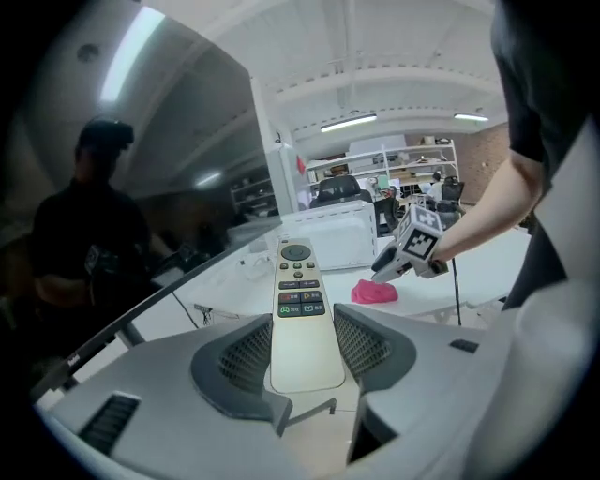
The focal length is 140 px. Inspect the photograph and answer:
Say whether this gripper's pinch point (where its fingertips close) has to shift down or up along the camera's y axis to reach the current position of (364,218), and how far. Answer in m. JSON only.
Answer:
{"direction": "up", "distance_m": 0.122}

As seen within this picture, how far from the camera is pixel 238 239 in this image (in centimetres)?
33.3

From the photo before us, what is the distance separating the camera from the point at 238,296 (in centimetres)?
56.2

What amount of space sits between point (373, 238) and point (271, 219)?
0.384 metres

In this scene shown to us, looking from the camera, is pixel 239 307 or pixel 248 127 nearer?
pixel 248 127

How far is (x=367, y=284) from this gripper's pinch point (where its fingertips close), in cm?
35.7

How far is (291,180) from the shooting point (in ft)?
3.204

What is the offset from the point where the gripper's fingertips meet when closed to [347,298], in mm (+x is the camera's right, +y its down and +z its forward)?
(137, 140, 306)

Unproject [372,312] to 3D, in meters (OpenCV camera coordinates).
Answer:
(0.048, 0.050, 0.082)

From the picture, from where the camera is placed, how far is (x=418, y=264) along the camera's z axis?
241mm

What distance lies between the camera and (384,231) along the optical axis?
199.3 centimetres

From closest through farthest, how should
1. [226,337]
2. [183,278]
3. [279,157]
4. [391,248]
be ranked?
1. [226,337]
2. [183,278]
3. [391,248]
4. [279,157]

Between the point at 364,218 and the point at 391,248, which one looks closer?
the point at 391,248

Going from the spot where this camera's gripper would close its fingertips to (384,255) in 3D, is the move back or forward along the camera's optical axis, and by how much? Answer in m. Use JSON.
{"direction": "forward", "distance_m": 0.231}

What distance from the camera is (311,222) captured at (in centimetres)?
53.3

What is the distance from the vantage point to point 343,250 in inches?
21.12

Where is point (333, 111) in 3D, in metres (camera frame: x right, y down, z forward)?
(0.684, -2.761, 2.416)

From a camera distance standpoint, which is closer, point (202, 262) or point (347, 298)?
point (202, 262)

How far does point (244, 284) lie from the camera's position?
0.656 meters

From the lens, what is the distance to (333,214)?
506mm

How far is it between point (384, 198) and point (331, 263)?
5.857ft

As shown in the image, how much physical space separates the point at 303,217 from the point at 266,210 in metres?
0.145

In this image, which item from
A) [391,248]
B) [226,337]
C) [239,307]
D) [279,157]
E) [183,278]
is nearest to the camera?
[226,337]

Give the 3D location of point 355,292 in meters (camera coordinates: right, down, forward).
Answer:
(0.170, 0.171, 0.412)

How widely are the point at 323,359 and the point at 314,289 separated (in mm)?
57

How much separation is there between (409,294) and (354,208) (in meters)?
0.336

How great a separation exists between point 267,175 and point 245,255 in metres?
0.782
